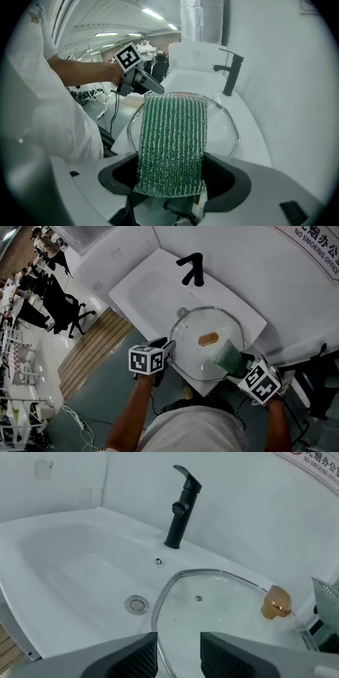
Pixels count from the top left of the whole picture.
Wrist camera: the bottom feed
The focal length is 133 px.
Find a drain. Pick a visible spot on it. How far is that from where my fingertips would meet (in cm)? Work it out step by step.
Where the fingertips would meet: at (188, 629), depth ≈ 11.0 cm
Drain: at (136, 603), depth ≈ 32.7 cm
Forward = object depth − fingertip depth = 32.7 − 11.0 = 21.7 cm
Right of the fingertips ≈ -11.8 cm
Down from the fingertips ≈ 3.6 cm
Distance = √(forward² + right² + down²) = √(21.7² + (-11.8)² + 3.6²) = 25.0 cm
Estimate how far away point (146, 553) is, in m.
0.347
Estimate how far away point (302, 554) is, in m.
0.340
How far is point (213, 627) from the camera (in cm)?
30.9
